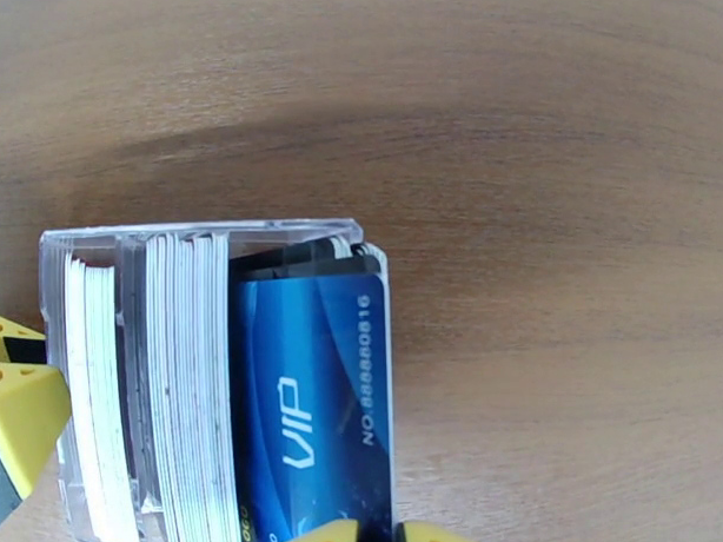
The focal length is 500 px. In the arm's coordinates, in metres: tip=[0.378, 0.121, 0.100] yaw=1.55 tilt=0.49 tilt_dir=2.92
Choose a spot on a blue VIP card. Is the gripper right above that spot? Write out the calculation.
Blue VIP card: pixel (312, 407)
Spot straight below the gripper: (378, 407)
Error right in the picture ≈ -0.018 m
Error up in the picture ≈ 0.022 m
Picture right, in the arm's axes = (cos(yaw), sin(yaw)) = (cos(1.55), sin(1.55)) = (0.021, 1.000)
Picture up, in the arm's axes = (-sin(yaw), cos(yaw)) = (-1.000, 0.021)
Move = error right × picture right + error up × picture up = -0.018 × (0.021, 1.000) + 0.022 × (-1.000, 0.021) = (-0.022, -0.018) m
Goal = tip + move = (0.378, 0.121) + (-0.022, -0.018) = (0.356, 0.103) m
Length of the move = √((-0.022)² + (-0.018)²) = 0.028 m
Lined up (within 0.02 m)? 0.028 ≥ 0.02, so no
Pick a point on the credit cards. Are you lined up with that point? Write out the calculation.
Credit cards: pixel (171, 383)
Spot straight below the gripper: (378, 407)
Error right in the picture ≈ -0.057 m
Error up in the picture ≈ 0.022 m
Picture right, in the arm's axes = (cos(yaw), sin(yaw)) = (cos(1.55), sin(1.55)) = (0.021, 1.000)
Picture up, in the arm's axes = (-sin(yaw), cos(yaw)) = (-1.000, 0.021)
Move = error right × picture right + error up × picture up = -0.057 × (0.021, 1.000) + 0.022 × (-1.000, 0.021) = (-0.023, -0.057) m
Goal = tip + move = (0.378, 0.121) + (-0.023, -0.057) = (0.355, 0.064) m
Length of the move = √((-0.023)² + (-0.057)²) = 0.061 m
Lined up (within 0.02 m)? 0.061 ≥ 0.02, so no
